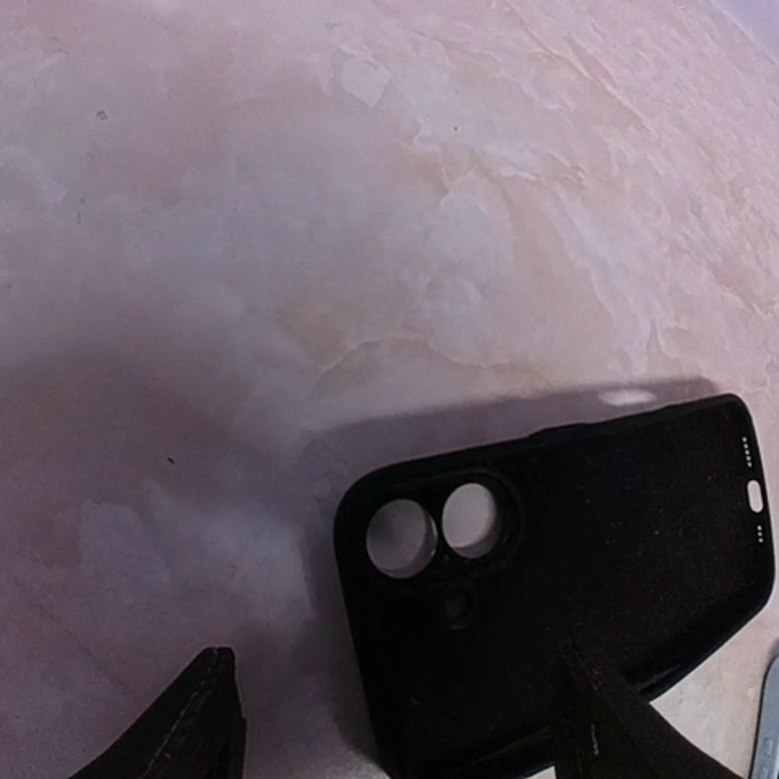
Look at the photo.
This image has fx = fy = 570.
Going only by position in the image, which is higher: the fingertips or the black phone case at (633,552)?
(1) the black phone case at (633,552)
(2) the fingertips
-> (1) the black phone case at (633,552)
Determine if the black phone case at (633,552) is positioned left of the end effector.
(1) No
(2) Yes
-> (1) No
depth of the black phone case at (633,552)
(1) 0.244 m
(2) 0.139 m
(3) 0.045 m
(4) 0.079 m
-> (2) 0.139 m
